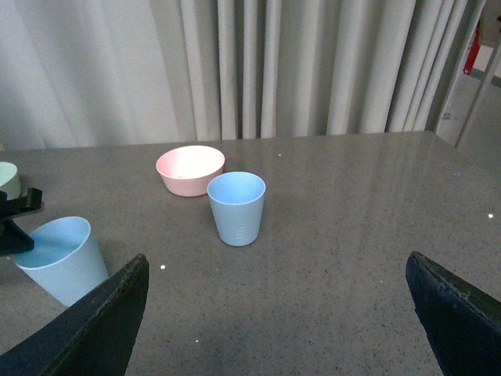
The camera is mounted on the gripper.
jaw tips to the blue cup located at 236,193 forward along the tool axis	12.3 in.
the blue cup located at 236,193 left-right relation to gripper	Left.
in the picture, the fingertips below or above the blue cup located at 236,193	Below.
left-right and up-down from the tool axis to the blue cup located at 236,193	Left by 1.2 in / down by 6.2 in.
